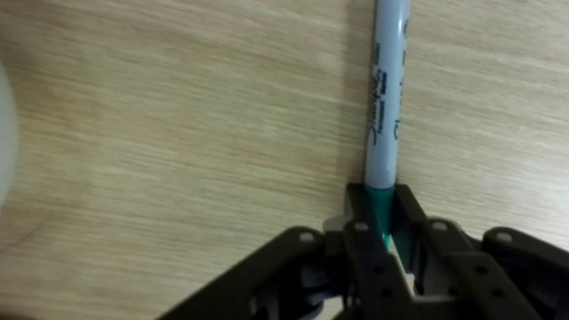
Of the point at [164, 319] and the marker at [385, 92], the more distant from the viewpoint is the marker at [385, 92].
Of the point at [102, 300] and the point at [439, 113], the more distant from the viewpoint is the point at [102, 300].
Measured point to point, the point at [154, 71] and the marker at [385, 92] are 84mm apart.
